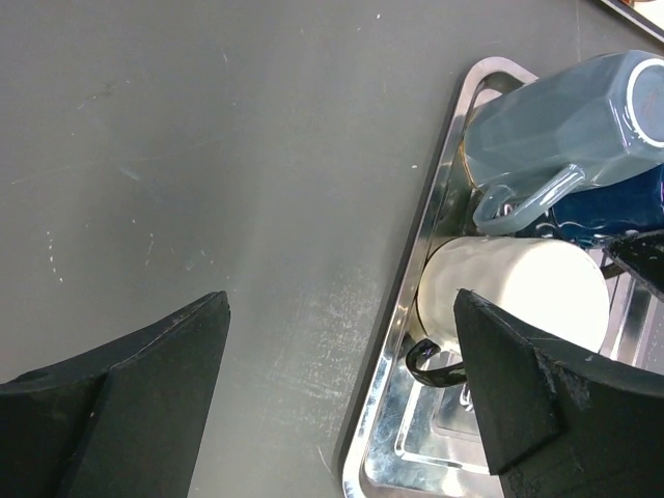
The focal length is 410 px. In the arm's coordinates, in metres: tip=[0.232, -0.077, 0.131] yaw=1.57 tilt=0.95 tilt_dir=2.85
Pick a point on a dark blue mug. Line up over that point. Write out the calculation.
Dark blue mug: pixel (586, 218)
Going straight down, the gripper lands at: (274, 283)
Offset right in the picture ≈ 0.228 m
Offset up in the picture ≈ 0.044 m
Picture right, in the arm's axes = (cos(yaw), sin(yaw)) = (cos(1.57), sin(1.57)) = (0.001, 1.000)
Picture up, in the arm's axes = (-sin(yaw), cos(yaw)) = (-1.000, 0.001)
Move = offset right × picture right + offset up × picture up = 0.228 × (0.001, 1.000) + 0.044 × (-1.000, 0.001) = (-0.044, 0.228) m
Goal = tip + move = (0.232, -0.077) + (-0.044, 0.228) = (0.188, 0.151) m
Distance to move = √((-0.044)² + 0.228²) = 0.232 m
Lined up before moving (within 0.02 m)? 0.232 ≥ 0.02, so no
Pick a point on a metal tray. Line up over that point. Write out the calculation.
Metal tray: pixel (416, 445)
Going straight down, the gripper lands at: (274, 283)
Offset right in the picture ≈ 0.106 m
Offset up in the picture ≈ -0.123 m
Picture right, in the arm's axes = (cos(yaw), sin(yaw)) = (cos(1.57), sin(1.57)) = (0.001, 1.000)
Picture up, in the arm's axes = (-sin(yaw), cos(yaw)) = (-1.000, 0.001)
Move = offset right × picture right + offset up × picture up = 0.106 × (0.001, 1.000) + (-0.123) × (-1.000, 0.001) = (0.123, 0.106) m
Goal = tip + move = (0.232, -0.077) + (0.123, 0.106) = (0.355, 0.029) m
Distance to move = √(0.123² + 0.106²) = 0.162 m
Lined up before moving (within 0.02 m)? 0.162 ≥ 0.02, so no
